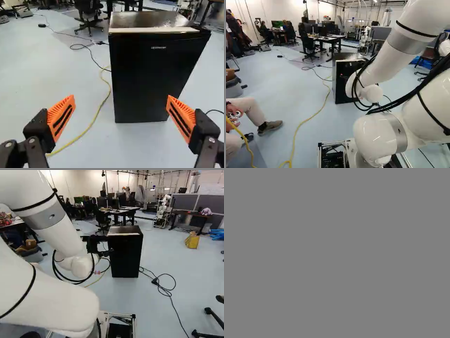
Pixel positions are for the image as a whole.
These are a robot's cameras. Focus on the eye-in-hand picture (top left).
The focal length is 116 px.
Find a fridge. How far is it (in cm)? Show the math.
Pixel: (155, 74)
Endpoints: (111, 67), (195, 65)
Apparent size = sqrt((195 - 111)^2 + (67 - 65)^2) = 84 px
Actual size: about 44.6 cm
Depth = focal length * actual size / apparent size = 116 * 44.6 / 84 = 61.6 cm
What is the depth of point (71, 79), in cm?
141.1
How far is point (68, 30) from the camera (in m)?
2.708
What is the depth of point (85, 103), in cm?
114.6
